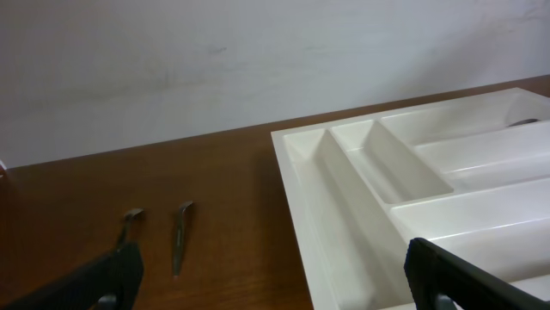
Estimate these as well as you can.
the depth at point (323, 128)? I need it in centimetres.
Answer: 45.0 centimetres from the camera.
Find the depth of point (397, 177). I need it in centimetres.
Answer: Maybe 38.1 centimetres.
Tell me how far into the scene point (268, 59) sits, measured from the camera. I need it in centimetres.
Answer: 55.2 centimetres.
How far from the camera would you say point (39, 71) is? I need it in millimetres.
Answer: Estimated at 511 millimetres.
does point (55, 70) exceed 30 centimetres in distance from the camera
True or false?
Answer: true
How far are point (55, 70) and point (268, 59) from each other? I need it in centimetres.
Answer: I get 39.9 centimetres.
